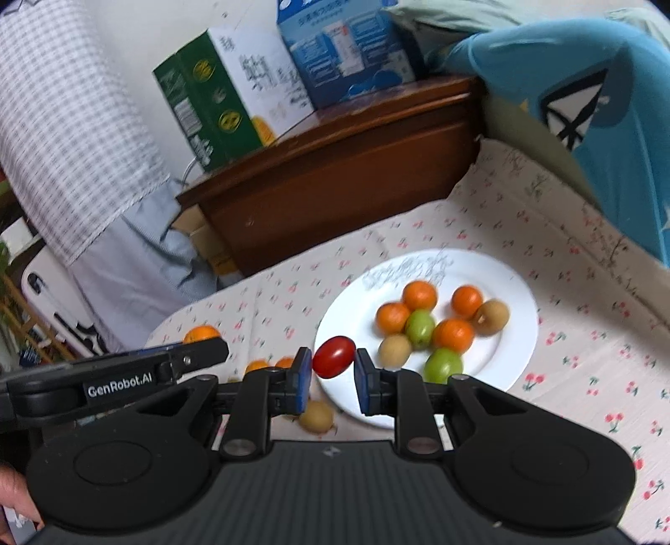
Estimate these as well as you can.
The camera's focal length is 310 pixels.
With columns numbered from the right edge, is the column shift that would bring the white plate near (498, 358) to the centre negative or positive? Positive.
A tight bounding box around the green fruit near (443, 364) must grow to also include the red cherry tomato near (333, 356). Which side edge has to be pushed outward, the left or right one? Left.
